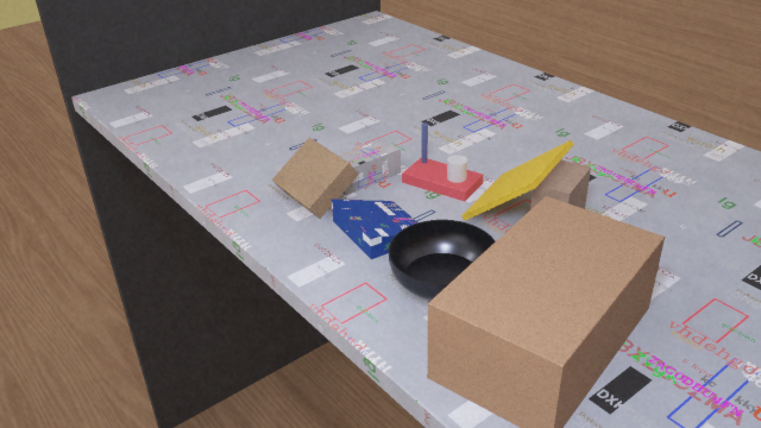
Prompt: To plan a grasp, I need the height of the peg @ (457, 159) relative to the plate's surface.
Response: 2.9 cm

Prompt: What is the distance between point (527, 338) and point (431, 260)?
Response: 26.9 cm

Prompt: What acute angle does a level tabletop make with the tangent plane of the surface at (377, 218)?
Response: 21°

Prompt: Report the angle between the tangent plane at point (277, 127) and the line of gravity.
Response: 90°

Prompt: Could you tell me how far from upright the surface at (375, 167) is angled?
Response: 1°

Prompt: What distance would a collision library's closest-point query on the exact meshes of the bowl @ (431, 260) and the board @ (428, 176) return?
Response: 11.8 cm

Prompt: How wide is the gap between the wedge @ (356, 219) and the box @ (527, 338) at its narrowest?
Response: 13.9 cm

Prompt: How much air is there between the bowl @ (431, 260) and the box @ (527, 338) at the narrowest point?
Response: 1.3 cm

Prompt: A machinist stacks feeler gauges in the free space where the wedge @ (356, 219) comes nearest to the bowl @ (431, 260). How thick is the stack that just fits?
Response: 2.1 cm

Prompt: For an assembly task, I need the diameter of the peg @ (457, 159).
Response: 2.8 cm

